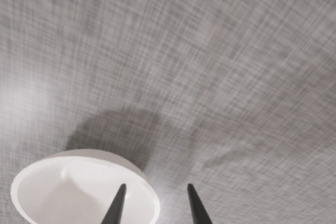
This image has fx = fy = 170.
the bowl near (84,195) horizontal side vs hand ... left
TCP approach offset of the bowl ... 0.9cm
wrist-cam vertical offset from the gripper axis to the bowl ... down by 1.9cm
